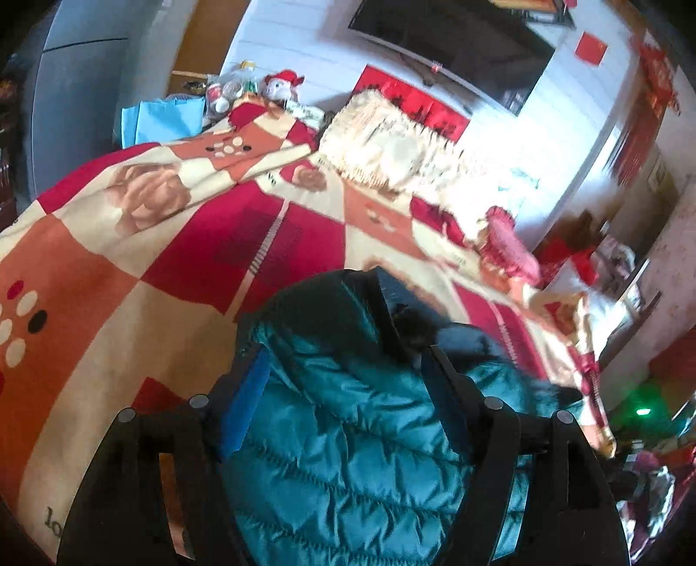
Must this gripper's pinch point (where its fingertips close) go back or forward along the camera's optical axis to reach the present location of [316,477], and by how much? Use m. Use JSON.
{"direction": "forward", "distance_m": 0.024}

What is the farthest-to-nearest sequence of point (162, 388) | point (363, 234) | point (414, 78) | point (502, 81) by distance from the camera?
point (414, 78)
point (502, 81)
point (363, 234)
point (162, 388)

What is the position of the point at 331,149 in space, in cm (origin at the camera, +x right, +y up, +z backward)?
(-4.2, 43.2, -78.3)

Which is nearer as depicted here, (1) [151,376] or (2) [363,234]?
(1) [151,376]

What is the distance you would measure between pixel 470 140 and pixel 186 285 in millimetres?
1155

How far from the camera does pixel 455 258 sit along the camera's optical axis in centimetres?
82.0

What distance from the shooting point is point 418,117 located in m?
0.93

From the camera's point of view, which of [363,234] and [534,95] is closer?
[363,234]

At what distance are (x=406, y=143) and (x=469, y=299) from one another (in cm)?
63.8

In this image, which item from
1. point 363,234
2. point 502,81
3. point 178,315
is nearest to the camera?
point 178,315

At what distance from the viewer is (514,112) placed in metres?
0.71

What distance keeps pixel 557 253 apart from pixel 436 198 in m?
0.72

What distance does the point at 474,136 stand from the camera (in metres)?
0.91

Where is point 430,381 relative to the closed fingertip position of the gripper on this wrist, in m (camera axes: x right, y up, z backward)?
(0.036, -0.005, 0.028)

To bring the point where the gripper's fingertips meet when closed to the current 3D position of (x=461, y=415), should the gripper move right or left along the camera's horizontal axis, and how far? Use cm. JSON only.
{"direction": "right", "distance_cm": 3.8}

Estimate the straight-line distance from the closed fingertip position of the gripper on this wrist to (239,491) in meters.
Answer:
0.13

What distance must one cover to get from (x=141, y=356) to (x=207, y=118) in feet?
2.98

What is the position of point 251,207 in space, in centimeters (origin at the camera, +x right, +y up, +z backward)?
(-16.2, 13.5, -43.6)

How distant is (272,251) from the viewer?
37.4 cm

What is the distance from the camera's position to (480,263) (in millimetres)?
827

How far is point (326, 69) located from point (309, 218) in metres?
0.84

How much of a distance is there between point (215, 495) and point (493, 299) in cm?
68.6

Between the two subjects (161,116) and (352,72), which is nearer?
(161,116)

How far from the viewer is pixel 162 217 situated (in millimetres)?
326

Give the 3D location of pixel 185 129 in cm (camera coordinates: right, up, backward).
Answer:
(-48.7, 47.4, -61.1)

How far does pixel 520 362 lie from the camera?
1.478 ft

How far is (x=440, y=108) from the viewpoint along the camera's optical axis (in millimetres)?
884
